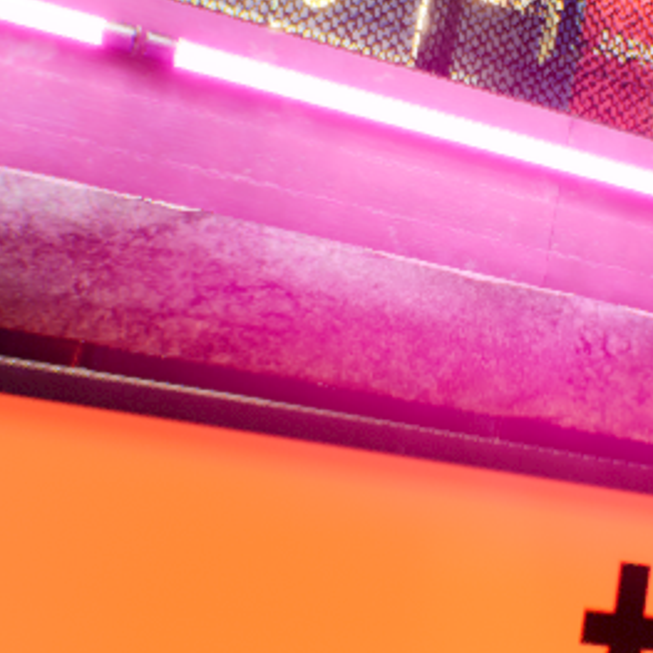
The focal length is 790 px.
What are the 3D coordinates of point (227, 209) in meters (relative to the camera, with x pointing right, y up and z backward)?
(-0.31, 0.41, -2.75)

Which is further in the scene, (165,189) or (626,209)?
(626,209)

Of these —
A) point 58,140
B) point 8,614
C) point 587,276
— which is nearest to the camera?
point 8,614

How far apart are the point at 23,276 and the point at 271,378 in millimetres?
695

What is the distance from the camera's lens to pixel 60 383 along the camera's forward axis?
7.34 feet

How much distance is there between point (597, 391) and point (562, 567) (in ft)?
1.73

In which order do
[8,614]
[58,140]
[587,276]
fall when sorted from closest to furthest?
[8,614], [58,140], [587,276]

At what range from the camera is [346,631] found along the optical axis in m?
2.31

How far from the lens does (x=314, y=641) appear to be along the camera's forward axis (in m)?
2.30

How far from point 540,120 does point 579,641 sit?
1.78 m

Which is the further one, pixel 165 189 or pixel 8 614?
pixel 165 189

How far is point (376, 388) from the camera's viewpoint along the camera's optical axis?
2.28 meters

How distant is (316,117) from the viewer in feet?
9.12

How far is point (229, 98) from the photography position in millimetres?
2748

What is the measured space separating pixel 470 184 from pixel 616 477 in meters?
1.14

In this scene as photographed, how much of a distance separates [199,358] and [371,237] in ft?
2.78

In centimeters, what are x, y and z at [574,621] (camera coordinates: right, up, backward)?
(75, -86, -238)

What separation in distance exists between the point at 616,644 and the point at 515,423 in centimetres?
71

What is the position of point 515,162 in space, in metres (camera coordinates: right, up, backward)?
(0.71, 0.62, -2.86)

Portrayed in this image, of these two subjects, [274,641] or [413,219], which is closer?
[274,641]

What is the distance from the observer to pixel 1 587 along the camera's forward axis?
2223 mm

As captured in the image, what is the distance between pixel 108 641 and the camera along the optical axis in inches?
88.5

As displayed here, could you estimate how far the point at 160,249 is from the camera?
7.24ft
